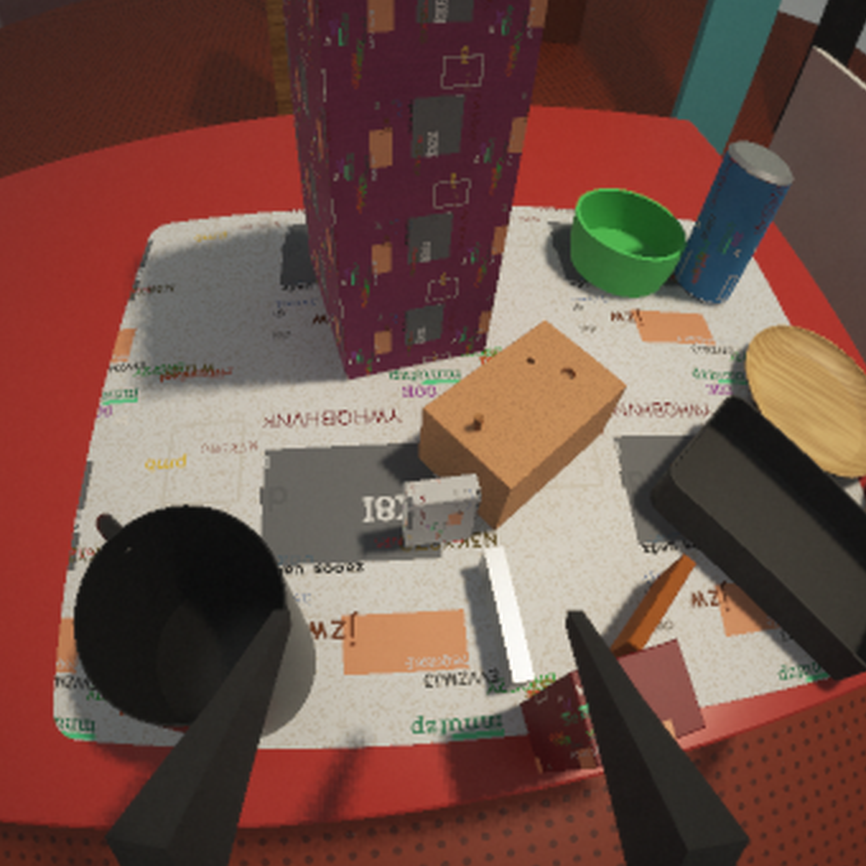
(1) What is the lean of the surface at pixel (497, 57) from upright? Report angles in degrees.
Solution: 0 degrees.
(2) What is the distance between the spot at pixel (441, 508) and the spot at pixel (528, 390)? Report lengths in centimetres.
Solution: 8.5 centimeters.
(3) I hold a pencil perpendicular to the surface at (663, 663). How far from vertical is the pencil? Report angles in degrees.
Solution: 0 degrees.
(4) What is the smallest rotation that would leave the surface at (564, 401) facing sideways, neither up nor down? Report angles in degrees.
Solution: 90 degrees.
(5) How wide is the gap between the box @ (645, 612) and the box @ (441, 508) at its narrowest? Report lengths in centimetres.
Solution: 10.1 centimeters.
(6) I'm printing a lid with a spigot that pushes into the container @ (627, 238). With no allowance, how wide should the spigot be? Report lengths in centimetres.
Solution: 8.6 centimeters.
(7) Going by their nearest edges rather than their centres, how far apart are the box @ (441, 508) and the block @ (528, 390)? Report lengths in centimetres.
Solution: 0.7 centimeters.
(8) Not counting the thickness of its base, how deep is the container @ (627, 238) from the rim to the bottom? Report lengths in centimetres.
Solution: 3.9 centimeters.
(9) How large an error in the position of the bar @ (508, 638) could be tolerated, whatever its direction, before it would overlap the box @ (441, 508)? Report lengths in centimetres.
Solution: 1.6 centimeters.
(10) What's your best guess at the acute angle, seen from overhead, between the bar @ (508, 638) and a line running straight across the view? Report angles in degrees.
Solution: 79 degrees.
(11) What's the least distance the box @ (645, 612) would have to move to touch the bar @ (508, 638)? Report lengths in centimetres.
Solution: 4.7 centimeters.
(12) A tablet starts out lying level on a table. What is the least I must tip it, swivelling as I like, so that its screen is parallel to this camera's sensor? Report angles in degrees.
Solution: 33 degrees.
